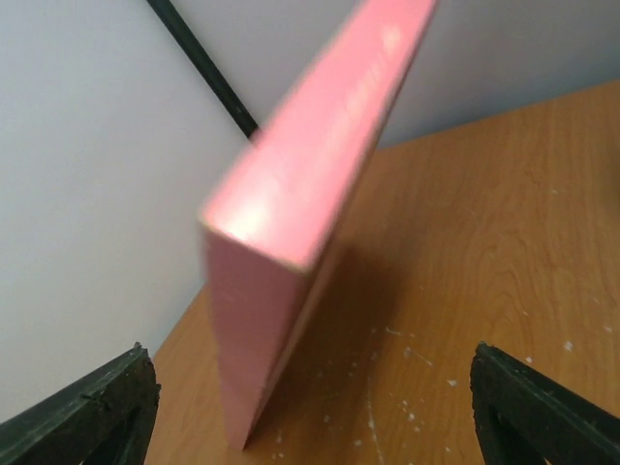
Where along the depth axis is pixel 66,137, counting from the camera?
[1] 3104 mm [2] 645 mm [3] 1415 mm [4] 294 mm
2
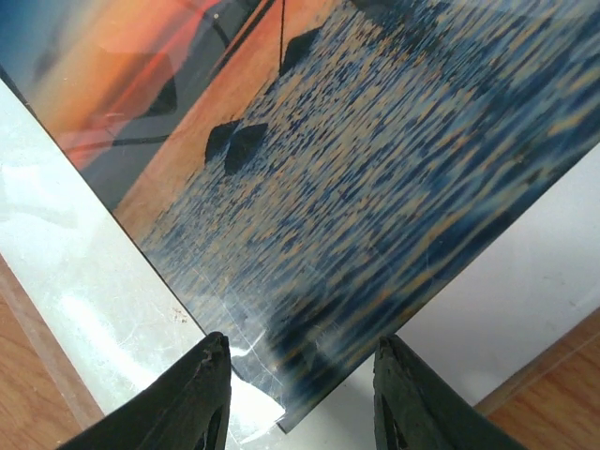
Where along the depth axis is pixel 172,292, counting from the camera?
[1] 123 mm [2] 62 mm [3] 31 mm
1
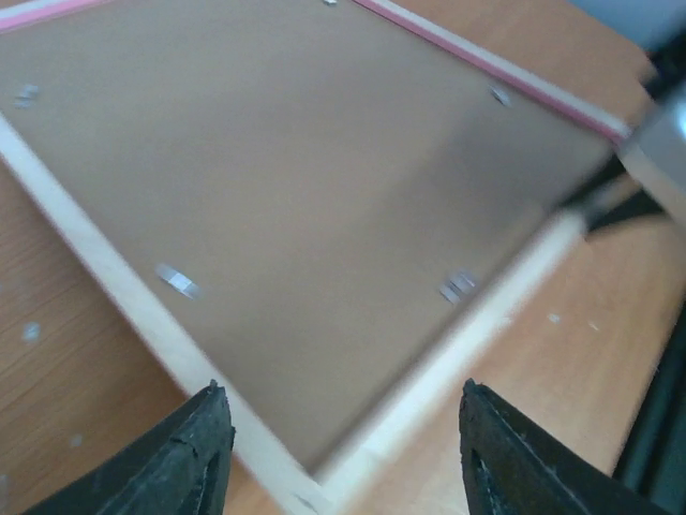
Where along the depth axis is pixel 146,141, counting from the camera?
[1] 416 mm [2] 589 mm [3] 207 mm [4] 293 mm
4
